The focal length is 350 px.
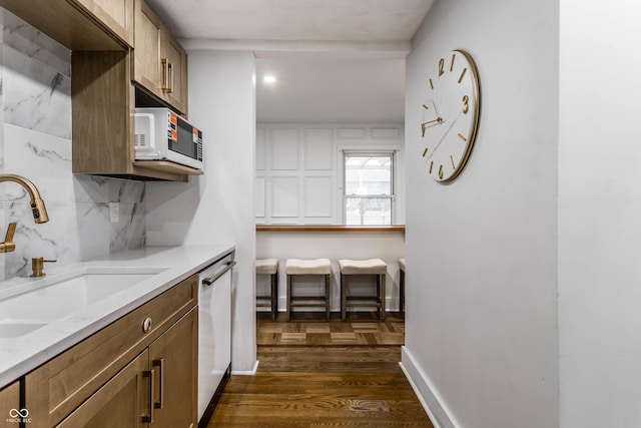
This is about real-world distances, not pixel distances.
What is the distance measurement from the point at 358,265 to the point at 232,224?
144 cm

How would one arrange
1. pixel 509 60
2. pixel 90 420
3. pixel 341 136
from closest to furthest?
pixel 90 420
pixel 509 60
pixel 341 136

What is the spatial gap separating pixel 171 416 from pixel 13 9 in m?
1.64

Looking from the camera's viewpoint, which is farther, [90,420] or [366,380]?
[366,380]

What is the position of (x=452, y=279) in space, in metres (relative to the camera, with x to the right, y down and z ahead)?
(0.63, 0.31, 1.68)

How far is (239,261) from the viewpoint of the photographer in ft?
8.04

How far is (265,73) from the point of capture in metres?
3.22

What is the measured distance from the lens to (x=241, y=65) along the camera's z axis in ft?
7.88

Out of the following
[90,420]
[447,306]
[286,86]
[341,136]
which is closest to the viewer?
[90,420]

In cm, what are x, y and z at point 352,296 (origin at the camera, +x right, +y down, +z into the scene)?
(33, 86, 370)

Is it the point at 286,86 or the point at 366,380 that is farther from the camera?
the point at 286,86

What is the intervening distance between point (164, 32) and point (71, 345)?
185cm

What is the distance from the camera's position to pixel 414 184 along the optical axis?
227 centimetres

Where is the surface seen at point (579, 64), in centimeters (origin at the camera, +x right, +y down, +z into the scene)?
(68, -39, 92)

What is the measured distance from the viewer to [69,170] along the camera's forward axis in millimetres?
1690

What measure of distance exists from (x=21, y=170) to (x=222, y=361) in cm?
141

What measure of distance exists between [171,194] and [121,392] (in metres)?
1.63

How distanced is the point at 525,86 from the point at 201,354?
1717 millimetres

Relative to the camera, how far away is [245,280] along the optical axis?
2455 mm

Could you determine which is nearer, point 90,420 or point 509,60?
point 90,420

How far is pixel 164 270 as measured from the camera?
152 centimetres

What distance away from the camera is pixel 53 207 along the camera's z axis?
1579mm

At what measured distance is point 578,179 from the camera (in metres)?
0.94
